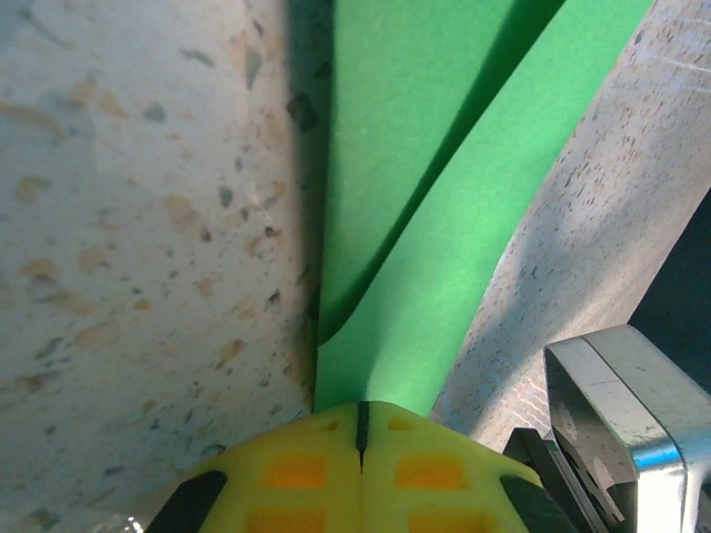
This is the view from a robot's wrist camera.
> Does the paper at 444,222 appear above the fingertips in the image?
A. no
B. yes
B. yes
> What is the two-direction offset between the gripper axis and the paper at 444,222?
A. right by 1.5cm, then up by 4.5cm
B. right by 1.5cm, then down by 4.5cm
A. right by 1.5cm, then up by 4.5cm
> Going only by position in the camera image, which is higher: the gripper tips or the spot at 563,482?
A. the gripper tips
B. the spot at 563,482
A. the gripper tips
